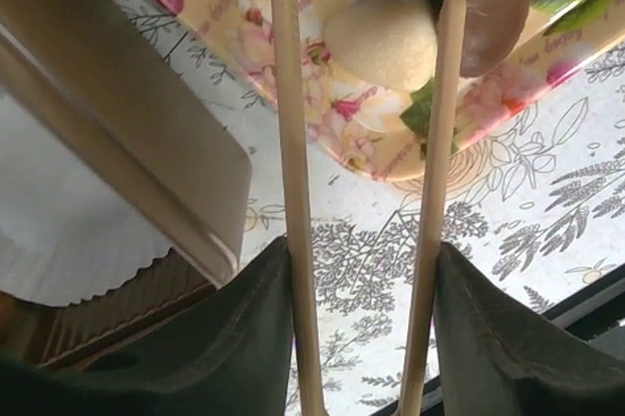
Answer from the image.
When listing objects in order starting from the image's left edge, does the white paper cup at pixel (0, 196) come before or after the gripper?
before

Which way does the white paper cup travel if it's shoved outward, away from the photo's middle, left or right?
left

